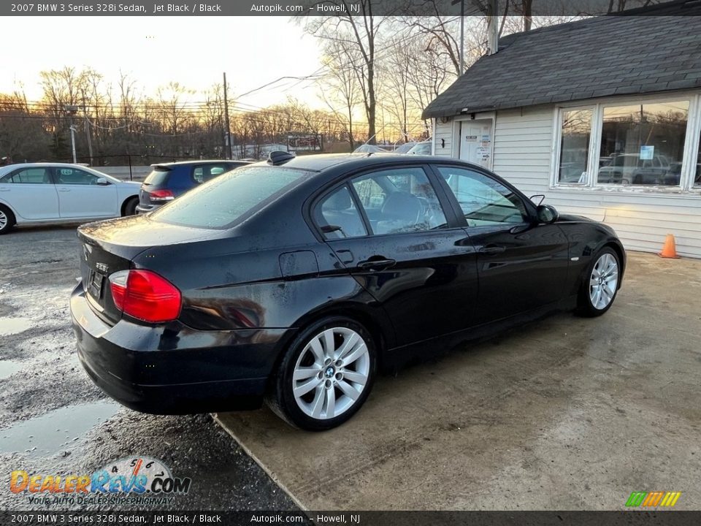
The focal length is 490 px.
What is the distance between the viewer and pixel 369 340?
292cm

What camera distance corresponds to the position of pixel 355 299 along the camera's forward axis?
2775 mm

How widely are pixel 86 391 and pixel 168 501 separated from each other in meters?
1.44

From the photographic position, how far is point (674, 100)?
24.6 feet

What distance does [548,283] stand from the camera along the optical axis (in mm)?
4016

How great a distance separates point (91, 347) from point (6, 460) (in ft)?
2.52

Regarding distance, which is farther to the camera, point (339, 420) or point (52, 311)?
point (52, 311)

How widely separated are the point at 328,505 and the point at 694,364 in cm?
309

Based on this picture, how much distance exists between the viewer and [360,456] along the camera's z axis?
260cm

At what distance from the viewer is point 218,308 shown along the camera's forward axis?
7.81ft

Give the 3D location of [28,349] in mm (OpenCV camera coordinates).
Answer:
(-2672, 719, 4035)

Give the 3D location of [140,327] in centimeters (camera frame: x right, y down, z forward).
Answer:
(-101, 31, 233)

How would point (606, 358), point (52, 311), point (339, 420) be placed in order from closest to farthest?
1. point (339, 420)
2. point (606, 358)
3. point (52, 311)

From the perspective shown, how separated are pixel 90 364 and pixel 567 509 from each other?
250 centimetres

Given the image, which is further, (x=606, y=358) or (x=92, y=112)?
(x=92, y=112)

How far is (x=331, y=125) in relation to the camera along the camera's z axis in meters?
43.2

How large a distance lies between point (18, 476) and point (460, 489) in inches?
87.0

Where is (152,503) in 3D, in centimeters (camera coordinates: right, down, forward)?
(-93, 112, 227)

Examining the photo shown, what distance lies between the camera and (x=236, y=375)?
2463 millimetres

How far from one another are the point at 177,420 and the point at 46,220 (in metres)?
9.42

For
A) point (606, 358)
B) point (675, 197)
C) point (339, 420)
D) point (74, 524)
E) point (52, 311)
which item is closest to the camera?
point (74, 524)

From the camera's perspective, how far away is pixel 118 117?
4881 cm

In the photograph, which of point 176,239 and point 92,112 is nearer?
point 176,239
